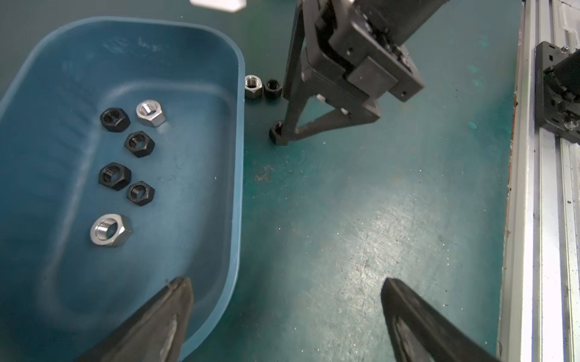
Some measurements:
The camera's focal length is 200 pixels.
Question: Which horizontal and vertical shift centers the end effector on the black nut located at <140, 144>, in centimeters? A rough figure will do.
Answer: Needs 15 centimetres to the left and 2 centimetres up to point at the black nut located at <140, 144>.

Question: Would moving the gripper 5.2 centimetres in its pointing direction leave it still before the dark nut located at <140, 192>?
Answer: Yes

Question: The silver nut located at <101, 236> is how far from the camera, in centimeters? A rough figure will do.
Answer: About 16 centimetres from the camera.

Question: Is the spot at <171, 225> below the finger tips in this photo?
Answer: No.

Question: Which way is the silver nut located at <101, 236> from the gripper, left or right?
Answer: The silver nut located at <101, 236>? left.

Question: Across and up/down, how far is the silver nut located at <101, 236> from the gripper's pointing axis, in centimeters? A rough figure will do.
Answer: To line the gripper up with the silver nut located at <101, 236> in its own frame, it should move 15 centimetres to the left and 3 centimetres down.

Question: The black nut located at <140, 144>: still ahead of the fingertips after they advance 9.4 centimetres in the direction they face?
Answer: Yes

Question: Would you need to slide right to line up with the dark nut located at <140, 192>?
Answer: No

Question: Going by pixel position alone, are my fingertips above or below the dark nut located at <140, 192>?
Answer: The fingertips appear below the dark nut located at <140, 192> in the photo.

